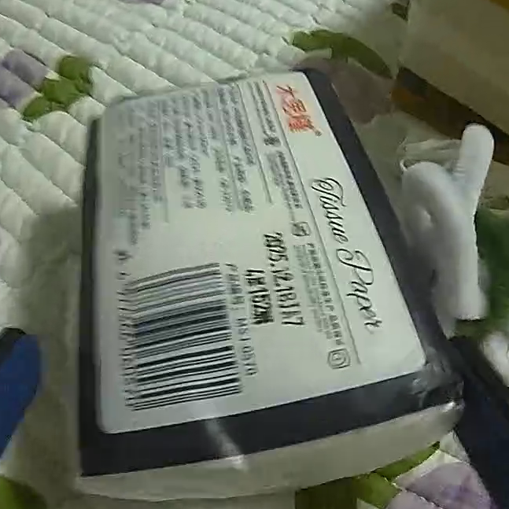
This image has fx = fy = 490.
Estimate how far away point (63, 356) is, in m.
0.15
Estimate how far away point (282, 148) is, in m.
0.13
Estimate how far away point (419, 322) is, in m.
0.09
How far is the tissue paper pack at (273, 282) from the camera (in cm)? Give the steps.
Real size ≈ 7.6 cm
Edge pixels: (75, 307), (412, 265)
Apparent size = √((412 − 75)² + (307 − 265)²) = 340 px
Depth = focal length × real size / apparent size = 490 × 7.6 / 340 = 11.0 cm
